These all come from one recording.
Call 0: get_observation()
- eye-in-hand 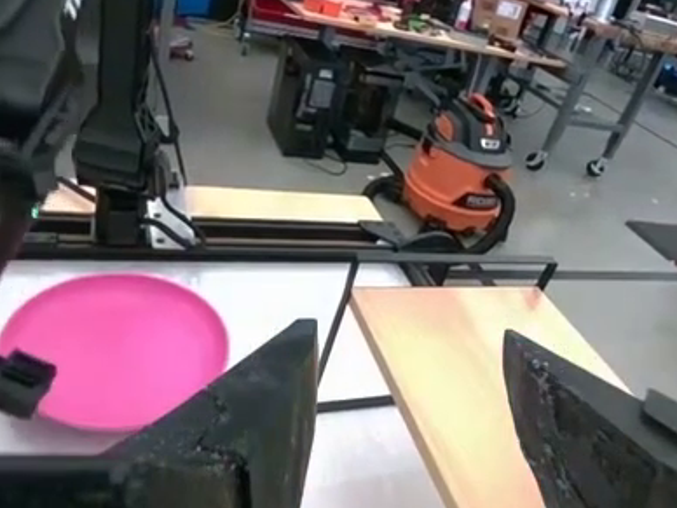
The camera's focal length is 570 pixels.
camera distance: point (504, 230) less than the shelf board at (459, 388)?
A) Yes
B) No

B

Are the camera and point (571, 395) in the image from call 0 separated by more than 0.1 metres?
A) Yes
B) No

B

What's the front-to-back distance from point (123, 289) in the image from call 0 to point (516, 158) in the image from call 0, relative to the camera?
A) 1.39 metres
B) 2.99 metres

B

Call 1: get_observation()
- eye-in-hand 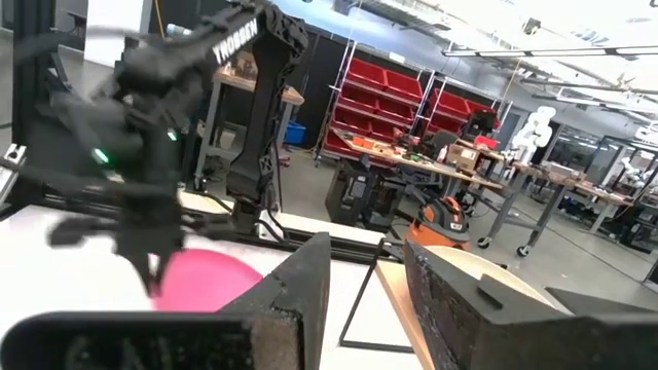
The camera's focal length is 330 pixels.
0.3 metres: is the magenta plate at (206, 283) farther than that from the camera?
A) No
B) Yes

B

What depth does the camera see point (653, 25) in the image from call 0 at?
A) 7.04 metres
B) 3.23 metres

B

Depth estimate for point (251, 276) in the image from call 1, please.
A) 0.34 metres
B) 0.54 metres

B

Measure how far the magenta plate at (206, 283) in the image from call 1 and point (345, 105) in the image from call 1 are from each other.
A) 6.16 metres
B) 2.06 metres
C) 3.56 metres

C

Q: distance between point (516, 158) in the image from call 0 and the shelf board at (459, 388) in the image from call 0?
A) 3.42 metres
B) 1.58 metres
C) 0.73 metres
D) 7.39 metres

A

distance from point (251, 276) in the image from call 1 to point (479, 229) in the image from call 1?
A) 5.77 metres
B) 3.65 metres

B

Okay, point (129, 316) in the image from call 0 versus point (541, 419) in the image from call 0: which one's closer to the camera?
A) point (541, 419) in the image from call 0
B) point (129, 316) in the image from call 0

A

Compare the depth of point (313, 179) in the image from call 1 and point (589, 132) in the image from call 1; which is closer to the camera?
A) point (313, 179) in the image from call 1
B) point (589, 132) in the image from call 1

A

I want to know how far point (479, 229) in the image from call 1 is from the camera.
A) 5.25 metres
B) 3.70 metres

B

